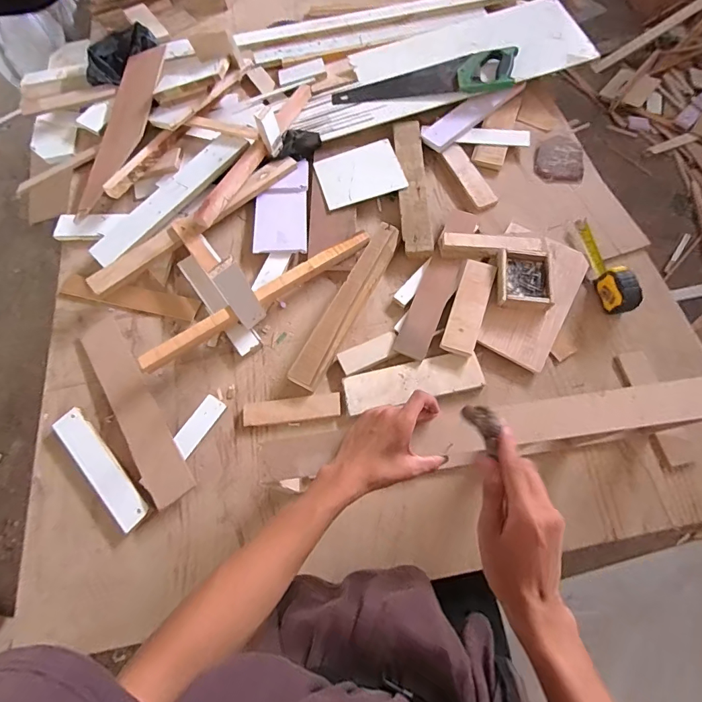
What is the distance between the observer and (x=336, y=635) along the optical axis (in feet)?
1.571

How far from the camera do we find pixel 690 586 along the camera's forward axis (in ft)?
4.097

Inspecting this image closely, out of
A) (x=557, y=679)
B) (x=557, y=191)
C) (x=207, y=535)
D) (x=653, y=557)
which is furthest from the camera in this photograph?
(x=653, y=557)

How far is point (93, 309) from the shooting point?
865 millimetres

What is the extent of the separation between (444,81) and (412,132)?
14.9 centimetres

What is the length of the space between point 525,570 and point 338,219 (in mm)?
714

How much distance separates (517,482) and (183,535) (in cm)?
56.1

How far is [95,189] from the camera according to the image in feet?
3.207

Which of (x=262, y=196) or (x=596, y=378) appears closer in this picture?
(x=596, y=378)

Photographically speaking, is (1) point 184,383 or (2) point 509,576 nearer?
(2) point 509,576

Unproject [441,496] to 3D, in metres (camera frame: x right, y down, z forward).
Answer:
(0.140, 0.223, 0.692)

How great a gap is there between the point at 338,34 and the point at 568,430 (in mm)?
1178

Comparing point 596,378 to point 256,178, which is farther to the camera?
point 256,178

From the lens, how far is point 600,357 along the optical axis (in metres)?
0.776

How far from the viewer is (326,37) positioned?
110.1 cm

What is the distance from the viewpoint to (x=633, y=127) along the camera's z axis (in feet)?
6.017

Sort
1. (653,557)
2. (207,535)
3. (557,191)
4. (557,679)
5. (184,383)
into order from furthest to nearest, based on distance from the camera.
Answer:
(653,557) → (557,191) → (184,383) → (207,535) → (557,679)

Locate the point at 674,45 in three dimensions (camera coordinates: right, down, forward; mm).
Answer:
(1541, -1460, 1890)

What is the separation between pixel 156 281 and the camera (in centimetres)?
86.8

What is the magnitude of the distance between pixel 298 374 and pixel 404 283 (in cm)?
28.3

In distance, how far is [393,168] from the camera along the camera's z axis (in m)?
0.906

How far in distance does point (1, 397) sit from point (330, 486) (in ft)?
5.344

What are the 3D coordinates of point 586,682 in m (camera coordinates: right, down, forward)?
(0.185, 0.258, 0.365)
